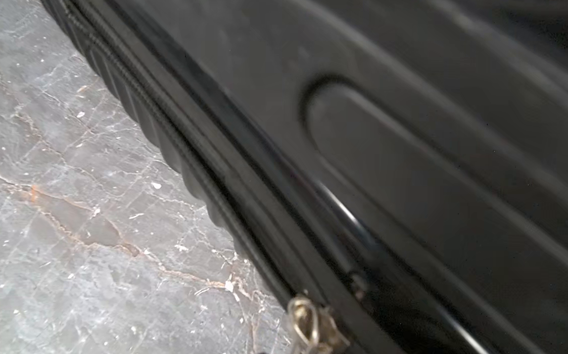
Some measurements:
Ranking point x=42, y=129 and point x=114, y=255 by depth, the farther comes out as point x=42, y=129.
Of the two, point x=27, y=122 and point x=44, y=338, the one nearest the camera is point x=44, y=338.
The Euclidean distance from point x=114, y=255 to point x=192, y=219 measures 4.5 cm.
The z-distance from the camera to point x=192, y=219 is 19.7 cm.
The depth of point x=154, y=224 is 19.2 cm.
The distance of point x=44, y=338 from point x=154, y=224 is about 7.1 cm.
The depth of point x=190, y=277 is 18.0 cm.
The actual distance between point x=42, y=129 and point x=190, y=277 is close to 13.2 cm.
